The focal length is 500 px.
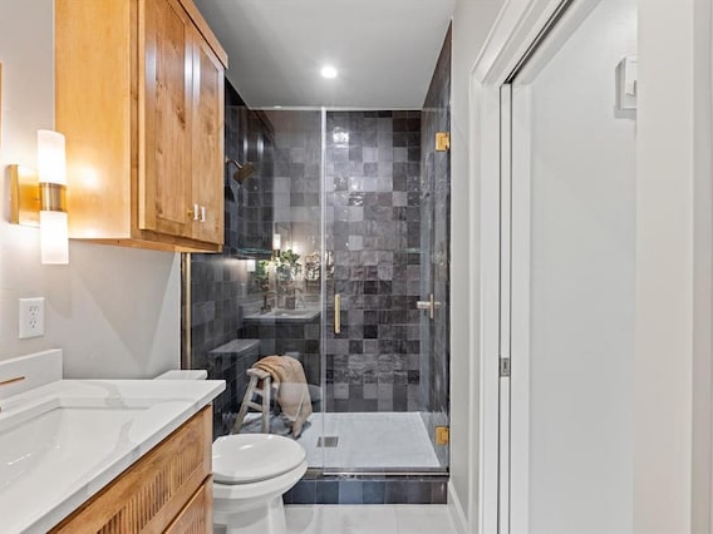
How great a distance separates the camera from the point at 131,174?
1538 mm

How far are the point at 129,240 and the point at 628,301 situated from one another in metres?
1.70

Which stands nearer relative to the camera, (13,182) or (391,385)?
(13,182)

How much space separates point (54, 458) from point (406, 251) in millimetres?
2608

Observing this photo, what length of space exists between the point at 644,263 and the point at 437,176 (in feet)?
7.74

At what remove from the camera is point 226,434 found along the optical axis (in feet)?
9.30

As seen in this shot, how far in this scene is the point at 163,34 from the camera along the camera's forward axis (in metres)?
1.71

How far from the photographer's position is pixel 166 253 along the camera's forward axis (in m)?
2.31

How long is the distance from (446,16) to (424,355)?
2074 millimetres

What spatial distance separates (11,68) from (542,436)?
2046 mm

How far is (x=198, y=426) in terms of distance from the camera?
1480 millimetres

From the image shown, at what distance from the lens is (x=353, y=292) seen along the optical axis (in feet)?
11.6

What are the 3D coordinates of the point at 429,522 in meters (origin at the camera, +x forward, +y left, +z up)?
(2.41, -0.36, -1.24)

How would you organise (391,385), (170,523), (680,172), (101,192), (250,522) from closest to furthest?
(680,172) < (170,523) < (101,192) < (250,522) < (391,385)

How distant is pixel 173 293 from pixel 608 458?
195 cm

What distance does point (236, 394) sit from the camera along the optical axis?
296 cm

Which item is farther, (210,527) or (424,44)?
(424,44)

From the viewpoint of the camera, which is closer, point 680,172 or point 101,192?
point 680,172

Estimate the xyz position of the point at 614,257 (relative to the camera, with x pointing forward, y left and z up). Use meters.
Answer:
(1.75, -0.92, 0.03)

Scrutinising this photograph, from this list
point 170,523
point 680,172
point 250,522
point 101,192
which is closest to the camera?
point 680,172

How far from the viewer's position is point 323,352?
3.36m

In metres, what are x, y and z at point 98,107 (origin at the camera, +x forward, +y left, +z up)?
(1.55, 0.78, 0.49)

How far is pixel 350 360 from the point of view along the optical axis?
354cm
